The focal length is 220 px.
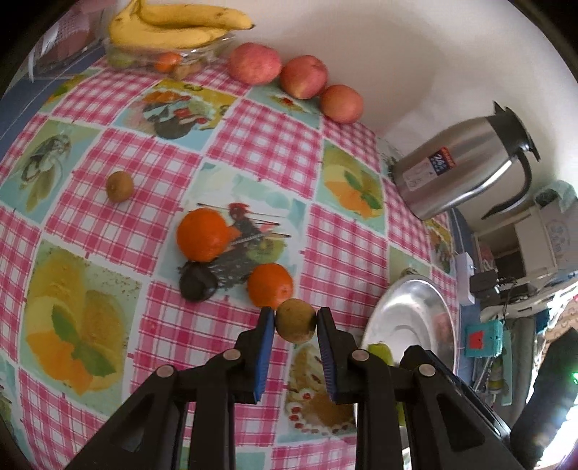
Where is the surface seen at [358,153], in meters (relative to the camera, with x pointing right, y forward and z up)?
(0.103, 0.314, 0.159)

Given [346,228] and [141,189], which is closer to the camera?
[141,189]

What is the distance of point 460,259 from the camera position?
0.40m

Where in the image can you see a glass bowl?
[202,54]

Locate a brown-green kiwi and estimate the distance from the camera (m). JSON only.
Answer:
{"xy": [296, 327], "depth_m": 0.112}

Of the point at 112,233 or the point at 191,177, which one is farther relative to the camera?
the point at 191,177

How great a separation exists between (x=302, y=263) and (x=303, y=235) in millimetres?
28

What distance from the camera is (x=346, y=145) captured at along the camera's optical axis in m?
0.30

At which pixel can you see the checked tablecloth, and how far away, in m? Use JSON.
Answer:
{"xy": [252, 144], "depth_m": 0.218}

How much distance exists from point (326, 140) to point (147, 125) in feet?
0.76

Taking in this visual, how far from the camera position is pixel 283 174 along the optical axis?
0.23 metres

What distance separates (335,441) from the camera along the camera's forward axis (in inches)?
6.50

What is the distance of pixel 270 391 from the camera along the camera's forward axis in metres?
0.16

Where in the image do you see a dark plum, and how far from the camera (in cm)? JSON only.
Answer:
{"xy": [198, 284], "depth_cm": 14.0}

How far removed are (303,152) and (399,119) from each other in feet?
0.85

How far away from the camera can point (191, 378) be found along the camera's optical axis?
64 mm

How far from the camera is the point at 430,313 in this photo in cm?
27.6

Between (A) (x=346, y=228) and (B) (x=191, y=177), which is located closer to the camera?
(B) (x=191, y=177)

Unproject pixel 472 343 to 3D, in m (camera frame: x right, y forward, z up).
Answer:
(0.386, 0.332, -0.192)

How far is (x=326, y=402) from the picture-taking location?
17.6cm

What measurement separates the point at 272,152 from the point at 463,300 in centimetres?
45.3
